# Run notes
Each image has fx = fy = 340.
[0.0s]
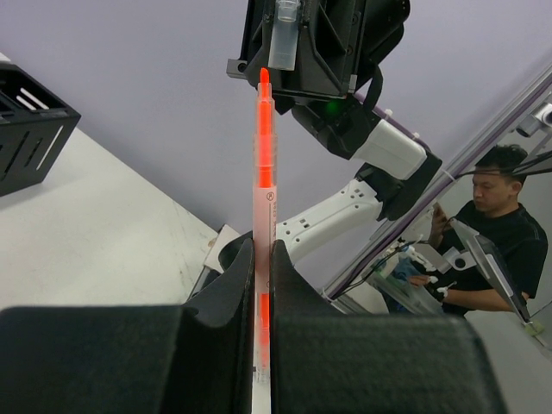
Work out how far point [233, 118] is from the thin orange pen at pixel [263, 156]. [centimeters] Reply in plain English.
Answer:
Estimated: 62.4 cm.
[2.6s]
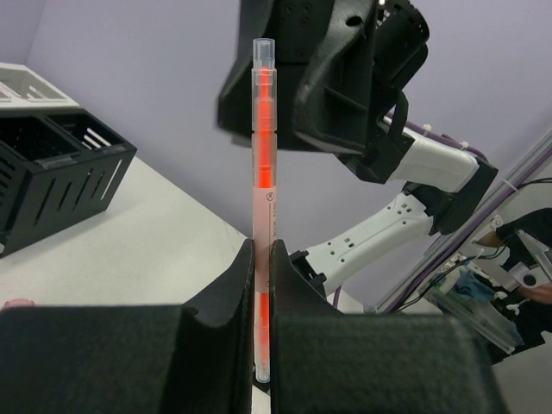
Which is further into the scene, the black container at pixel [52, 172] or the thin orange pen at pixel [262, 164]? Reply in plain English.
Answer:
The black container, I'd say.
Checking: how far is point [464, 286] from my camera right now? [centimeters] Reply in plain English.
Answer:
Maybe 140.3 cm.
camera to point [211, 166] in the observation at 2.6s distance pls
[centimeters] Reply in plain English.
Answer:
Estimated at 79.0 cm.
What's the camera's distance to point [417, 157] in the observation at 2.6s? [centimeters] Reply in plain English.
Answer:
Estimated at 37.7 cm.
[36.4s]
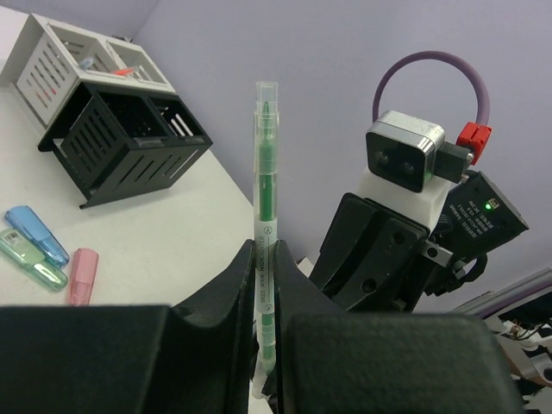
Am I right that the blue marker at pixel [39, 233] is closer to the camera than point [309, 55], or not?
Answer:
Yes.
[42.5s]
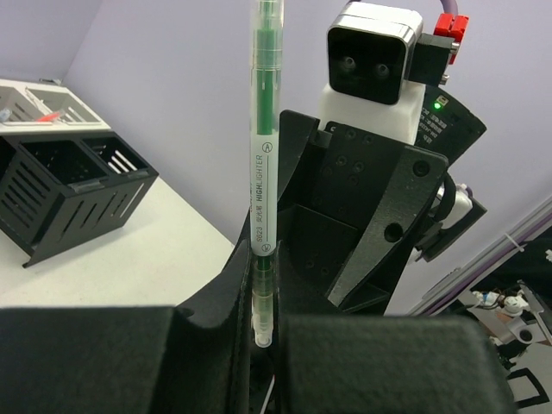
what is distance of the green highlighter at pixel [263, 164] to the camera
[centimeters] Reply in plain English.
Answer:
The green highlighter at pixel [263, 164] sits about 11.8 cm away.
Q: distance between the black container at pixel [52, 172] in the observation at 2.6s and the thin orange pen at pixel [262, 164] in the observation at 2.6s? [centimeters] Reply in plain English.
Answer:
It's about 34.7 cm.
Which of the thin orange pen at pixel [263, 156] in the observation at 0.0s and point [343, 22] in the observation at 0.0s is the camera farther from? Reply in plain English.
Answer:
I'd go with point [343, 22] in the observation at 0.0s.
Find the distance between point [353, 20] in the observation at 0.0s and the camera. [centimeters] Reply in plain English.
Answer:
19.3 cm from the camera.
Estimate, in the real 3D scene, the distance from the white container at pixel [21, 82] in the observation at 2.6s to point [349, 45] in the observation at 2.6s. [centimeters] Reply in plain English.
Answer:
~55.9 cm
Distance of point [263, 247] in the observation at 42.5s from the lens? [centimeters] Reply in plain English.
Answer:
I'd estimate 13.4 cm.
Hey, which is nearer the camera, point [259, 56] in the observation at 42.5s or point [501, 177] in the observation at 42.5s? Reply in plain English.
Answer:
Going with point [259, 56] in the observation at 42.5s.
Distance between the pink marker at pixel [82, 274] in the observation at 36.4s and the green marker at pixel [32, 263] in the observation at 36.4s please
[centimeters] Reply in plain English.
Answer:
About 5.1 cm.
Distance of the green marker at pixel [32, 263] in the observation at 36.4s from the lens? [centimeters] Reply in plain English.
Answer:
Estimated at 35.6 cm.
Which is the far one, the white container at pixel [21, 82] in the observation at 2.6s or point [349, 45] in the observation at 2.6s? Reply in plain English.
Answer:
The white container at pixel [21, 82] in the observation at 2.6s is farther.
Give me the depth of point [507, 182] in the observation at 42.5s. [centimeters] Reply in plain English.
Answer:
67.5 cm from the camera.
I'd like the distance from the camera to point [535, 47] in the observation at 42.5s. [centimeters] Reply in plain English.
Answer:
That's 61.3 cm.
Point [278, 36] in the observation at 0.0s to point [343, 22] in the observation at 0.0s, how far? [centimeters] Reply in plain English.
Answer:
It comes to 7.2 cm.
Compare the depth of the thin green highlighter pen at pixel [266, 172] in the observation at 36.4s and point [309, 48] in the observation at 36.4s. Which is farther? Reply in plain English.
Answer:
Point [309, 48] in the observation at 36.4s is the farther one.
